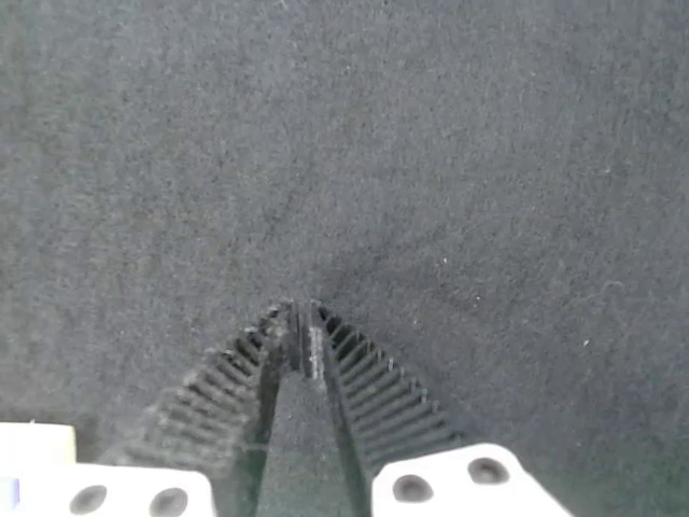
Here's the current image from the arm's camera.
So how far away from us is point column 273, row 159 in this picture?
A) 0.130 m
B) 0.252 m
-> A
Report the point-to-point distance between point column 273, row 159 and point column 52, row 112.
A) 0.057 m
B) 0.088 m
-> A
Give me the range from the camera to point column 112, row 123.
A) 0.126 m
B) 0.262 m
-> A
What's the spatial distance between point column 369, row 153 and point column 172, row 279?
A) 0.031 m
B) 0.063 m
-> B
